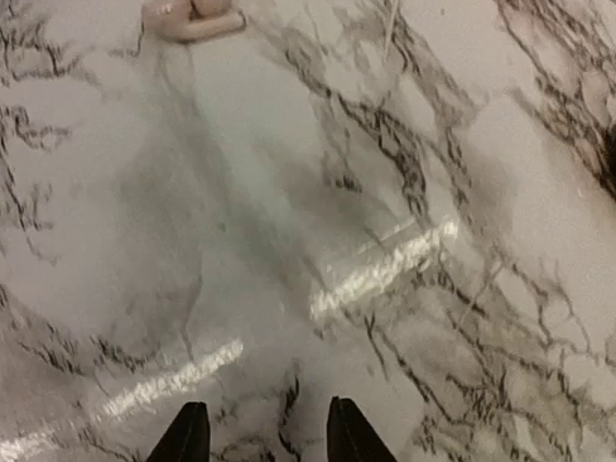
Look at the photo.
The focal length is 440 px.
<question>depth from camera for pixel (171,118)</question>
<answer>roughly 12.8 centimetres</answer>
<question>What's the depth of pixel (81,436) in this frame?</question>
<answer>roughly 11.2 centimetres</answer>
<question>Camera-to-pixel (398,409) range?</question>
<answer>roughly 12.0 centimetres</answer>
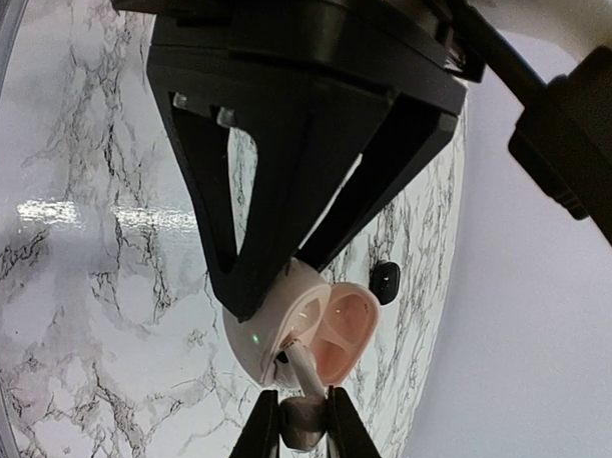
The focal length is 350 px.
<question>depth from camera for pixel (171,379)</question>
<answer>roughly 22.8 centimetres</answer>
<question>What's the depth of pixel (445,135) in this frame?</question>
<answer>roughly 9.0 centimetres</answer>
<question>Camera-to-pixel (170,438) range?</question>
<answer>roughly 23.0 centimetres</answer>
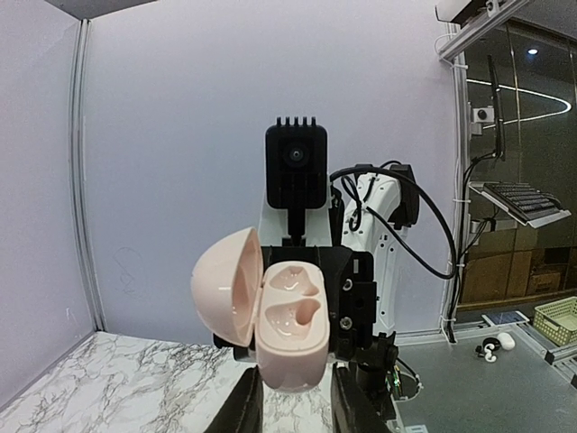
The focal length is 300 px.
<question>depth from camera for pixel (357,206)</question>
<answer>roughly 38.5 centimetres</answer>
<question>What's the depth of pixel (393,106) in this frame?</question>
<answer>roughly 65.2 centimetres</answer>
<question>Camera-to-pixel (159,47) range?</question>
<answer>roughly 65.5 centimetres</answer>
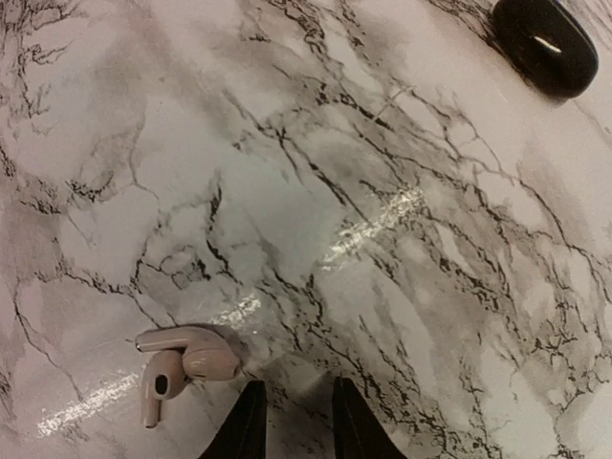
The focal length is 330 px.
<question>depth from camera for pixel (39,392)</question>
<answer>roughly 9.3 centimetres</answer>
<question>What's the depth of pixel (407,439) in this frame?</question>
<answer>roughly 9.4 centimetres</answer>
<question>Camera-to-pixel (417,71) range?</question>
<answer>roughly 10.8 centimetres</answer>
